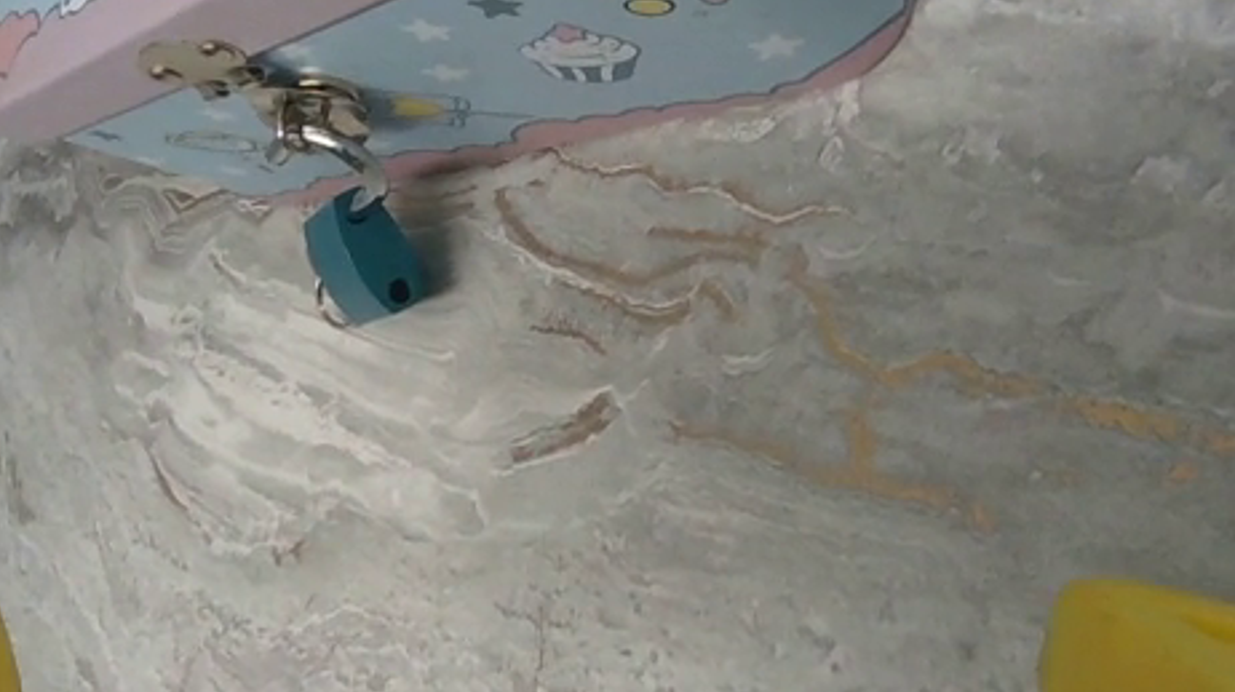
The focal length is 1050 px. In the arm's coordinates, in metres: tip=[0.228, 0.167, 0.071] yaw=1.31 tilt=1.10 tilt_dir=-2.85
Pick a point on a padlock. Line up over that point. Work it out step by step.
Padlock: at (372, 263)
Going straight down, the gripper lands at: (847, 650)
Error right in the image ~ -0.079 m
Error up in the image ~ 0.070 m
Image right, in the arm's axes = (cos(yaw), sin(yaw)) = (cos(1.31), sin(1.31)) = (0.258, 0.966)
Image up, in the arm's axes = (-sin(yaw), cos(yaw)) = (-0.966, 0.258)
Move = error right * image right + error up * image up = -0.079 * (0.258, 0.966) + 0.070 * (-0.966, 0.258) = (-0.088, -0.058) m
New position = tip + move = (0.228, 0.167) + (-0.088, -0.058) = (0.140, 0.109) m
Distance to move = sqrt((-0.088)**2 + (-0.058)**2) = 0.105 m
Lined up before the move (within 0.02 m)? 0.105 >= 0.02, so no
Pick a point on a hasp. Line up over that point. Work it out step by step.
Hasp: at (279, 100)
Going straight down, the gripper lands at: (847, 650)
Error right in the image ~ -0.058 m
Error up in the image ~ 0.082 m
Image right, in the arm's axes = (cos(yaw), sin(yaw)) = (cos(1.31), sin(1.31)) = (0.258, 0.966)
Image up, in the arm's axes = (-sin(yaw), cos(yaw)) = (-0.966, 0.258)
Move = error right * image right + error up * image up = -0.058 * (0.258, 0.966) + 0.082 * (-0.966, 0.258) = (-0.094, -0.035) m
New position = tip + move = (0.228, 0.167) + (-0.094, -0.035) = (0.134, 0.132) m
Distance to move = sqrt((-0.094)**2 + (-0.035)**2) = 0.100 m
Lined up before the move (within 0.02 m)? 0.100 >= 0.02, so no
